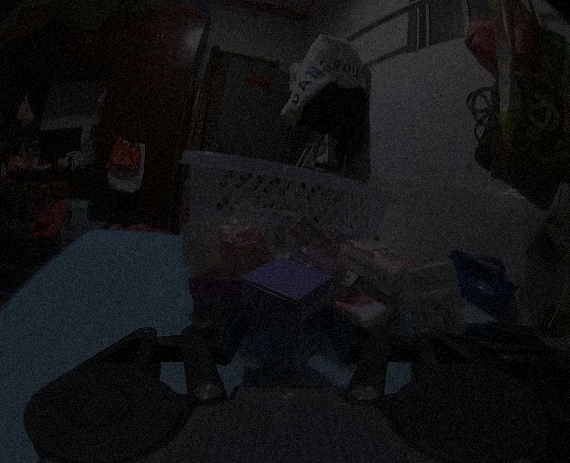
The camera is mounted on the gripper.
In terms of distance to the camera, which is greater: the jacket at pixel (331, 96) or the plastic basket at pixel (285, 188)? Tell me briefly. The jacket, by depth.
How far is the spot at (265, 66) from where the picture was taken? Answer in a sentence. Its depth is about 2.281 m.
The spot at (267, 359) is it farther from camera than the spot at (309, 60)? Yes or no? No.
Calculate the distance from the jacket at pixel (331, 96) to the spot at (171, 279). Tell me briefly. Best guess: 1.277 m.
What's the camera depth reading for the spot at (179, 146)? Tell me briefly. Depth: 2.152 m.
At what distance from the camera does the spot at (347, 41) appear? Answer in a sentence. The depth is 1.139 m.
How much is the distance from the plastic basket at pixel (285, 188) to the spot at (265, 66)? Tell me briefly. Roughly 2.742 m in a straight line.
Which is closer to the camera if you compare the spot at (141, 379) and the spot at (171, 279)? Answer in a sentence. The spot at (141, 379) is closer to the camera.
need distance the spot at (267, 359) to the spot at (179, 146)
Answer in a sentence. It comes to 2.447 m.
